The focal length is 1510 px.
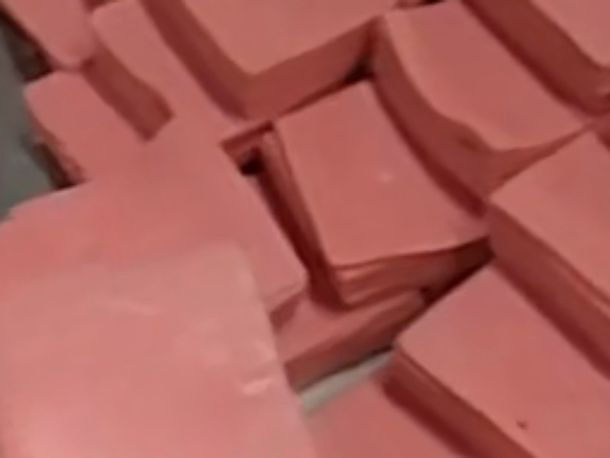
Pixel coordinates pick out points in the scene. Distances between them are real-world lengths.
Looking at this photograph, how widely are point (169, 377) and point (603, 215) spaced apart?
22.5 cm

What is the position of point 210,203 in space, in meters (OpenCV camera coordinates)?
(-0.039, -0.011, 0.627)

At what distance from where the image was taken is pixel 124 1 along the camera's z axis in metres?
0.698

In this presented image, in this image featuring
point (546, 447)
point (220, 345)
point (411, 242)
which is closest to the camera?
point (220, 345)

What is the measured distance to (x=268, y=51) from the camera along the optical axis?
0.646m

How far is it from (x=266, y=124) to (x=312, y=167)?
27 mm

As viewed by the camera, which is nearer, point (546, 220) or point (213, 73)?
point (546, 220)

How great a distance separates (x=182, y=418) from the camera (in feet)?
1.419

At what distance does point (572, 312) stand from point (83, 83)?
247 mm

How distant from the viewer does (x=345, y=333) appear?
629 millimetres

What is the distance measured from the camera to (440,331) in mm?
600

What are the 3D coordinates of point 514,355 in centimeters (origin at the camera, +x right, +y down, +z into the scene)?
(8.0, 4.9, 59.2)

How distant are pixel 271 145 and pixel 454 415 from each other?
0.148 metres

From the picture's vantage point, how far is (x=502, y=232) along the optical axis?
0.611 meters

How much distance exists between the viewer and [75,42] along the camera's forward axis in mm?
707

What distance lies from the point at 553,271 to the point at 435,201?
6.6 centimetres

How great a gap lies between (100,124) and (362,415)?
18.3 cm

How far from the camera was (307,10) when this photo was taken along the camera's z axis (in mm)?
661

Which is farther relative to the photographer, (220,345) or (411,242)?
(411,242)

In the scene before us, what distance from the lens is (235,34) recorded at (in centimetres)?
65.5

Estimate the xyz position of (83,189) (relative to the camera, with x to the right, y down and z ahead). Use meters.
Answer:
(-0.096, -0.018, 0.656)

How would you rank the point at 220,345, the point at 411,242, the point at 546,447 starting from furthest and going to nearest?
the point at 411,242, the point at 546,447, the point at 220,345

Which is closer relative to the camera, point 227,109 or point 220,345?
point 220,345
